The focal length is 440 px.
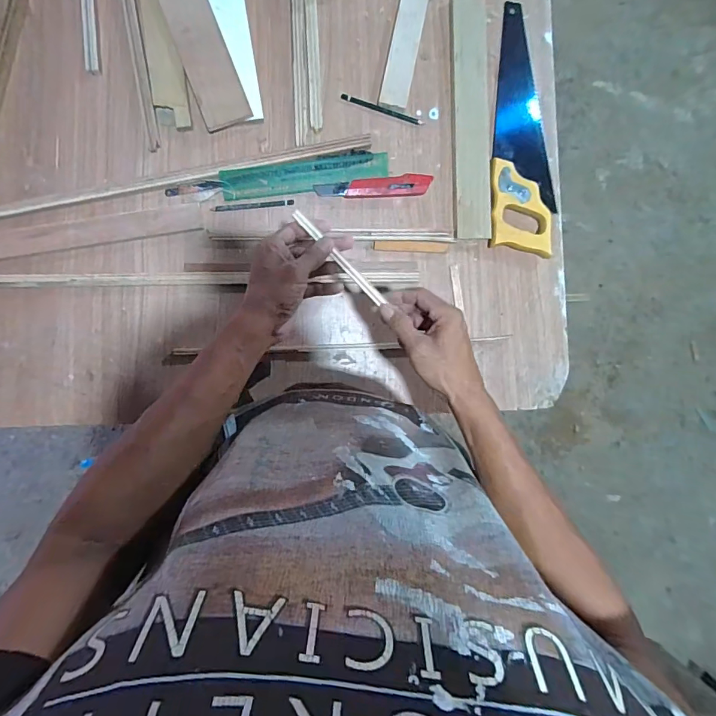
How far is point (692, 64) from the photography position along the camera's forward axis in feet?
4.641

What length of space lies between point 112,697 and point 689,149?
1967 mm

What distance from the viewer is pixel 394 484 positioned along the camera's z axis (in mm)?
322

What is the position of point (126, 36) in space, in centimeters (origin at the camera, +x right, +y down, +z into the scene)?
(-34.6, -48.2, 58.8)

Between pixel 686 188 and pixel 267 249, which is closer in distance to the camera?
pixel 267 249

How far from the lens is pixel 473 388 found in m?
0.443

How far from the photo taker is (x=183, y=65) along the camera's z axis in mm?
591

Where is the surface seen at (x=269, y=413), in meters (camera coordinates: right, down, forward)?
(-0.082, 0.047, 0.409)

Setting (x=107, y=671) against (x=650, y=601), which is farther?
(x=650, y=601)

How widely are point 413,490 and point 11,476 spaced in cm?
143.5

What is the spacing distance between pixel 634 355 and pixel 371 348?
1.228 meters

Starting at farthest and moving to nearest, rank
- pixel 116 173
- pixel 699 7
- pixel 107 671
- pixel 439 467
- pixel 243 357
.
pixel 699 7, pixel 116 173, pixel 243 357, pixel 439 467, pixel 107 671

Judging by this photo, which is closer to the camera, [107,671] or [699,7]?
[107,671]

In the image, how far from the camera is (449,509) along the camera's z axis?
1.027 ft

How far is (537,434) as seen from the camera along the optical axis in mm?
1500

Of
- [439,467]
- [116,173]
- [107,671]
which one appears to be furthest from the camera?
[116,173]

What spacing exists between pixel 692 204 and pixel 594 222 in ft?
1.098

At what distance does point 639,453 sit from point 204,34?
1.699 meters

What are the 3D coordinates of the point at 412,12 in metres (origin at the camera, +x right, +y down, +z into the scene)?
(0.085, -0.544, 0.625)

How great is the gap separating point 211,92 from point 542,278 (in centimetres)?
58.1

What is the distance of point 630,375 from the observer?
1513 millimetres

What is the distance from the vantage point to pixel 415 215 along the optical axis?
66.2cm

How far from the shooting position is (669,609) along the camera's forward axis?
64.34 inches
